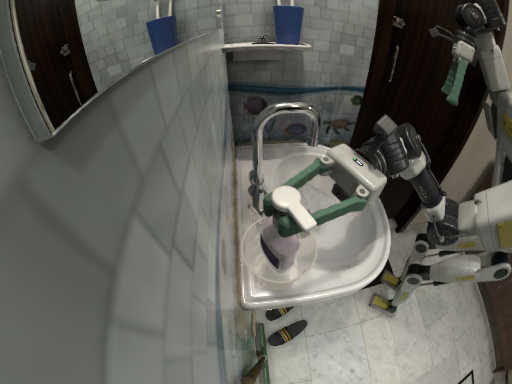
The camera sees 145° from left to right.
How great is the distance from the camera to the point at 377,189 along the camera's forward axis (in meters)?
0.245

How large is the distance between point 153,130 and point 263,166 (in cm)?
55.0

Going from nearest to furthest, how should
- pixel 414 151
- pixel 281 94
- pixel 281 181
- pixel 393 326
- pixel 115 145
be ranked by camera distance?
pixel 115 145
pixel 414 151
pixel 281 94
pixel 281 181
pixel 393 326

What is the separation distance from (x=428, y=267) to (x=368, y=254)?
0.608m

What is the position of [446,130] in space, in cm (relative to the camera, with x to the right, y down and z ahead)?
(112.7, -36.4, 77.8)

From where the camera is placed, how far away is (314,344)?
0.932 meters

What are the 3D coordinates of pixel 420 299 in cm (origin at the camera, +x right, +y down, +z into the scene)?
(122.7, 80.2, 100.2)

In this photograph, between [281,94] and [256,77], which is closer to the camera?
[256,77]

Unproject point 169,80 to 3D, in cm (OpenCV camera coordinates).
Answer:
(-4.3, -5.5, 8.4)

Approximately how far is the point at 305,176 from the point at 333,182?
0.415 m

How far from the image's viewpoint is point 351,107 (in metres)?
0.588

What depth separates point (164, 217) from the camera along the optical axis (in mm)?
77

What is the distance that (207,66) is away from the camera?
0.622 ft

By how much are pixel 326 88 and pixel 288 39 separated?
224 mm

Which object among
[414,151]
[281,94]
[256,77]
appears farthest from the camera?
[281,94]

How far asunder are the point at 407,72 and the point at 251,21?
67.0 centimetres

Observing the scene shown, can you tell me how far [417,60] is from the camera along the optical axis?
20.45 inches

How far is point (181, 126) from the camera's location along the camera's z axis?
0.347 feet

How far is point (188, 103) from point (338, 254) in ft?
1.720

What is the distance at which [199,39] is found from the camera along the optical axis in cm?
14.4

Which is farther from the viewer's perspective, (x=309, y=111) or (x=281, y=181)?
(x=281, y=181)

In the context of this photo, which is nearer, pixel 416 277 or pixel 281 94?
pixel 281 94

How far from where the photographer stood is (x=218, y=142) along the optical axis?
26.7cm
